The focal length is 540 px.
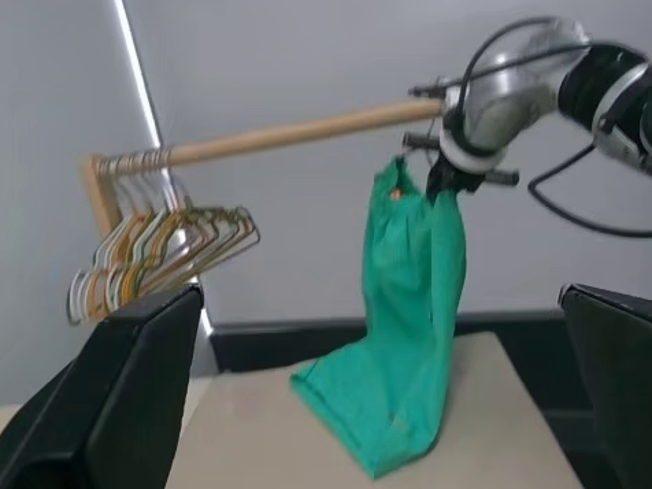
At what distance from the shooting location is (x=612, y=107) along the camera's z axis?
37.3cm

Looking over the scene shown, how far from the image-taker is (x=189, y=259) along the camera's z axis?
2.498ft

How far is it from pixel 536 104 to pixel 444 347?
0.848 ft

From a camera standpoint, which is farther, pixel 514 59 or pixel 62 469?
pixel 514 59

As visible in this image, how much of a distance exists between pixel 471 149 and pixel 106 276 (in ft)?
1.470

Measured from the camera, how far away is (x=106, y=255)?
697 millimetres

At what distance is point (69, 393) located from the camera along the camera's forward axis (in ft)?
0.215

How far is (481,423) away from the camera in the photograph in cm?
51.3

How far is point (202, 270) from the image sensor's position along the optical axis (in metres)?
0.753

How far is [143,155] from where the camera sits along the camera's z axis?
0.718 meters

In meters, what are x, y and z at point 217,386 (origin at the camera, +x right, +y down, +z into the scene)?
(-0.144, 0.190, 0.706)

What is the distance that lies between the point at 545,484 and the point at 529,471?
0.019m

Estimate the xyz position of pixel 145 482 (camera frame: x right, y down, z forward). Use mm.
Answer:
(-25, 33, 73)

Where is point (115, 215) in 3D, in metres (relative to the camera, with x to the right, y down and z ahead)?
(-0.287, -0.039, 0.740)

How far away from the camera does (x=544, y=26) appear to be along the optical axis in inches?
17.32

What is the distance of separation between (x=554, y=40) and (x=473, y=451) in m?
0.353

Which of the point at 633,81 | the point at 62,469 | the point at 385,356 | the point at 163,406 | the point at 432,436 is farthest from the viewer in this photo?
the point at 385,356

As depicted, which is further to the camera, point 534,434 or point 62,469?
point 534,434

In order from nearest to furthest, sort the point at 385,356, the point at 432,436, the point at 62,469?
the point at 62,469 → the point at 432,436 → the point at 385,356

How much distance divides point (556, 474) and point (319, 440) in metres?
0.228

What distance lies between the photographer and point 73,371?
0.069 metres

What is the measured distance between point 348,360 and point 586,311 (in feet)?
1.961

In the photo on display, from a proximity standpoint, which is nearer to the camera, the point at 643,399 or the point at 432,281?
the point at 643,399
